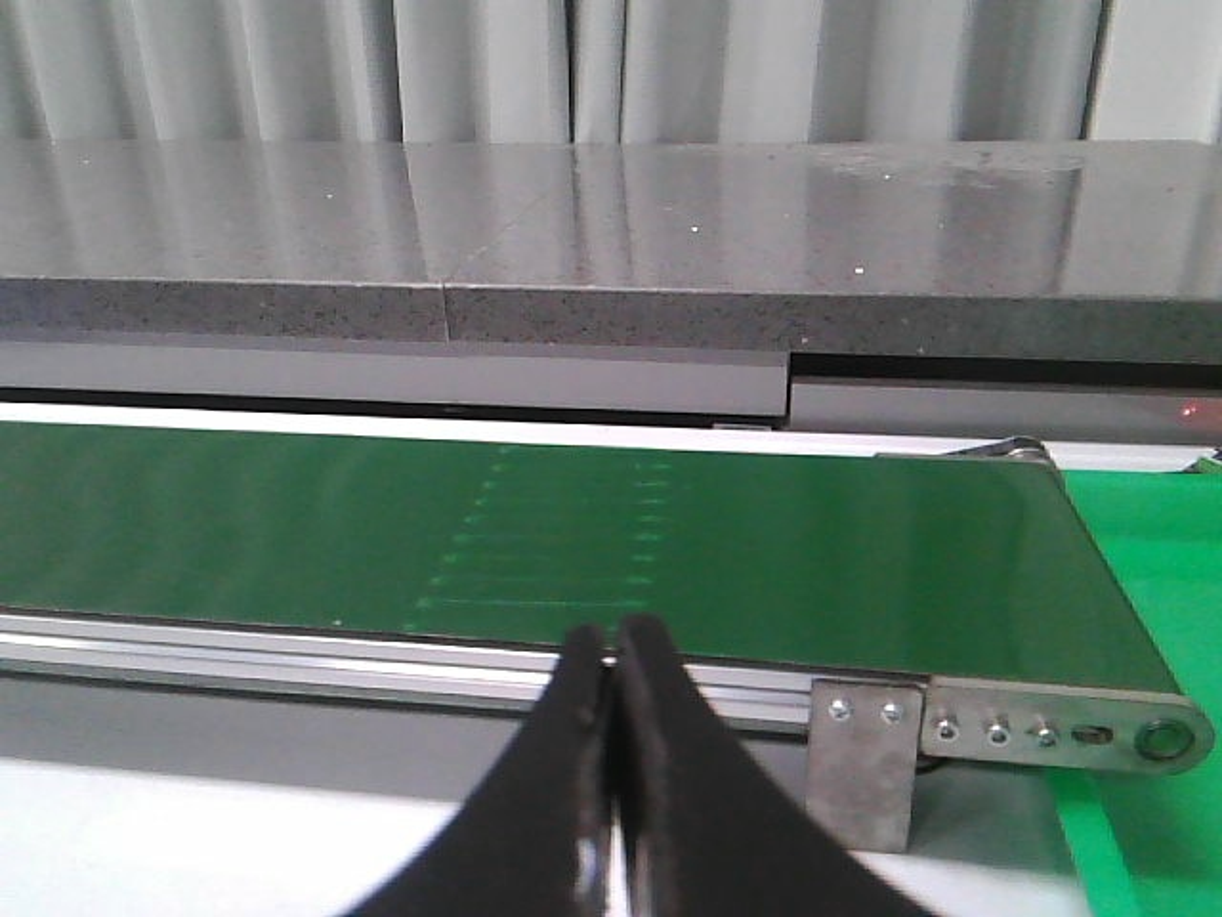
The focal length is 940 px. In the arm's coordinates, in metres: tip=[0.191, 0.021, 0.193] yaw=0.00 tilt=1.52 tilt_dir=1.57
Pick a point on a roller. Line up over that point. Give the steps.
Roller: pixel (1159, 738)
Spot straight below the gripper: below the picture
Error right in the picture ≈ 0.161 m
Error up in the picture ≈ 0.130 m
Picture right, in the arm's axes = (cos(yaw), sin(yaw)) = (cos(0.00), sin(0.00)) = (1.000, 0.000)
Picture up, in the arm's axes = (-sin(yaw), cos(yaw)) = (0.000, 1.000)
Move = error right * picture right + error up * picture up = 0.161 * (1.000, 0.000) + 0.130 * (0.000, 1.000) = (0.161, 0.130) m
New position = tip + move = (0.191, 0.021) + (0.161, 0.130) = (0.352, 0.151) m
Length of the move = sqrt(0.161^2 + 0.130^2) = 0.207 m
Lined up before the move (within 0.02 m)? 0.207 >= 0.02, so no
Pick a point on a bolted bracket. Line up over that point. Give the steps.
Bolted bracket: pixel (860, 734)
Spot straight below the gripper: below the picture
Error right in the picture ≈ 0.077 m
Error up in the picture ≈ 0.144 m
Picture right, in the arm's axes = (cos(yaw), sin(yaw)) = (cos(0.00), sin(0.00)) = (1.000, 0.000)
Picture up, in the arm's axes = (-sin(yaw), cos(yaw)) = (0.000, 1.000)
Move = error right * picture right + error up * picture up = 0.077 * (1.000, 0.000) + 0.144 * (0.000, 1.000) = (0.077, 0.144) m
New position = tip + move = (0.191, 0.021) + (0.077, 0.144) = (0.268, 0.165) m
Length of the move = sqrt(0.077^2 + 0.144^2) = 0.163 m
Lined up before the move (within 0.02 m)? 0.163 >= 0.02, so no
